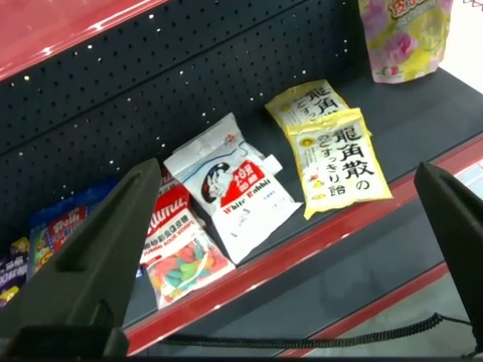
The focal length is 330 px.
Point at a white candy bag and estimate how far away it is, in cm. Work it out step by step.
Location: (217, 166)
Endpoints: (204, 209), (263, 164)
Size in the image = sqrt((263 - 204)^2 + (209 - 164)^2) = 74 px
Physical size: about 11.9 cm
Depth = focal length * physical size / size in the image = 330 * 11.9 / 74 = 53.1 cm
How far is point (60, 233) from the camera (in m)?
0.566
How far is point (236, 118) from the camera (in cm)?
66.1
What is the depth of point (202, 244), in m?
0.504
